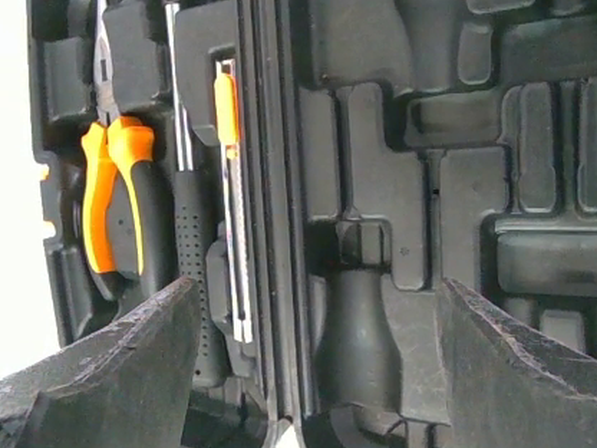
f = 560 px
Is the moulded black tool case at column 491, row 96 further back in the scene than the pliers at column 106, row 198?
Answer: No
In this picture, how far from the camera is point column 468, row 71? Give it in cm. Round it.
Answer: It's 20 cm away.
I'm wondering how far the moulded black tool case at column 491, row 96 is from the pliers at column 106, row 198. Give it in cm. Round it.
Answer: Approximately 20 cm.
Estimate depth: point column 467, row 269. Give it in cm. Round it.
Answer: Roughly 20 cm.
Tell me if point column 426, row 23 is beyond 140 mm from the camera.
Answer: Yes
